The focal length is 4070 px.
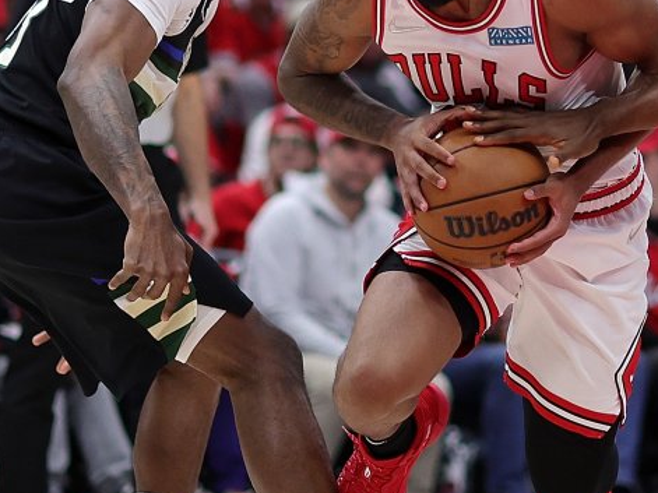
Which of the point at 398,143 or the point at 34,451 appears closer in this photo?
the point at 398,143

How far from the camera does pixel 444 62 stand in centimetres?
892

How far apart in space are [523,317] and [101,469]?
629cm

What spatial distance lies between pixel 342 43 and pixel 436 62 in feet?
1.26

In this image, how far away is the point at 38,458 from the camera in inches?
494

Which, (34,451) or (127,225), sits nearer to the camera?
(127,225)

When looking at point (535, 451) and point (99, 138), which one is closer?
point (99, 138)

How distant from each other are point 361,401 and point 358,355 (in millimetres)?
100

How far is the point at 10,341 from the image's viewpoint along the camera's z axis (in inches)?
581

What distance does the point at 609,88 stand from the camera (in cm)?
927

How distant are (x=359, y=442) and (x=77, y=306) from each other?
3.21ft

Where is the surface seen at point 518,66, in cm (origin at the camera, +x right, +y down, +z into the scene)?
(41, -39, 884)

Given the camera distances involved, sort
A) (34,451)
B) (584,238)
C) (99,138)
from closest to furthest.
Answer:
(99,138), (584,238), (34,451)

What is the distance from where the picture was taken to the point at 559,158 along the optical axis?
8587mm

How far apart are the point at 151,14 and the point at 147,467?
103cm

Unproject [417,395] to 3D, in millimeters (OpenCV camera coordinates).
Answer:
(195, 331, 9026)

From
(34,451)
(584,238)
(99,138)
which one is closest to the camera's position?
(99,138)

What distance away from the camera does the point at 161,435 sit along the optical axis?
8.79 m

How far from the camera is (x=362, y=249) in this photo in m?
16.8

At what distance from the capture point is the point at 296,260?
16.5 m

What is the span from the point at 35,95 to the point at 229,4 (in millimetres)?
12563

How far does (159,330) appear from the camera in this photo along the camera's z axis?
821 centimetres

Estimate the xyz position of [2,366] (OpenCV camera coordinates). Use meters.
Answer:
(-1.30, 0.48, 16.28)
